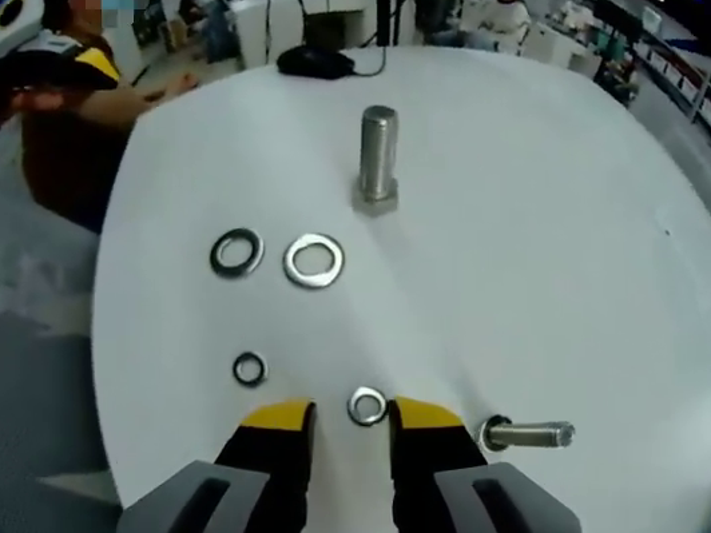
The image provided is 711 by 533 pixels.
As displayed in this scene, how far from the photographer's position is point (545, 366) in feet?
0.425

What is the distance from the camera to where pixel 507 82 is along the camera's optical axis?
1.094 feet

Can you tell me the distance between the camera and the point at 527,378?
0.417 ft

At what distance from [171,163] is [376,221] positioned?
0.679 ft

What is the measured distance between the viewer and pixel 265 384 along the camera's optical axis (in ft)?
0.418

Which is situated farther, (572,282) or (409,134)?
(409,134)

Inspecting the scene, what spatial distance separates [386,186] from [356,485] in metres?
0.164

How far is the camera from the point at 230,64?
2417 millimetres

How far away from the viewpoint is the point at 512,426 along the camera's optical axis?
0.309 feet

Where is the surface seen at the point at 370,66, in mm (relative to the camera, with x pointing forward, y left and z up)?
(323, -25, 279)

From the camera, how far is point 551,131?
26.1 centimetres

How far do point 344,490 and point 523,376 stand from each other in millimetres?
110

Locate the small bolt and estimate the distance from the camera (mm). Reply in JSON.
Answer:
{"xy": [528, 433], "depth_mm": 81}

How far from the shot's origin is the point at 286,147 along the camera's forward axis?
0.219m

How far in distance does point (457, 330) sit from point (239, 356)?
0.116 m

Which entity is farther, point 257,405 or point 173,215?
point 173,215

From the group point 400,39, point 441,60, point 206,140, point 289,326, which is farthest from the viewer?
point 400,39

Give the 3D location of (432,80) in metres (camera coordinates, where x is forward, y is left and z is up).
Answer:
(0.302, -0.103, 0.242)
